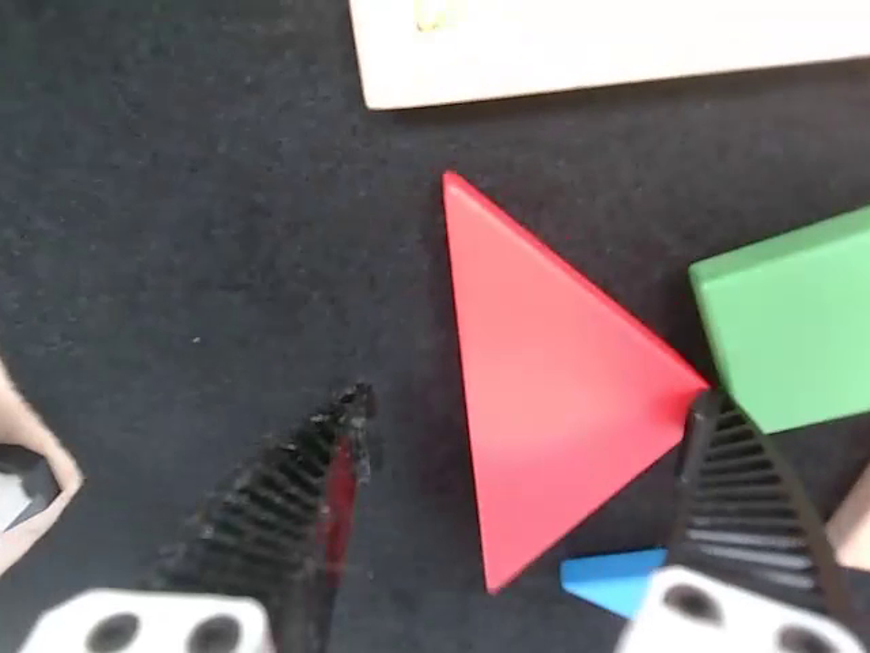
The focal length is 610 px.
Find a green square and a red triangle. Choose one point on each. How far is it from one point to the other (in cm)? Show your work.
Green square: at (783, 299), depth ≈ 10.2 cm
Red triangle: at (578, 397), depth ≈ 11.9 cm
Offset across the image ≈ 3.6 cm
Depth offset = 11.9 - 10.2 = 1.7 cm
Straight-line distance = √(offset across the image² + depth offset²) = √(3.6² + 1.7²) = 4.0 cm
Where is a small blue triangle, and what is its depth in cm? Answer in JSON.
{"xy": [612, 581], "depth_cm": 13.9}
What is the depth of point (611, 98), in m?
0.101
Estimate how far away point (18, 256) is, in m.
0.132
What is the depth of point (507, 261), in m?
0.109
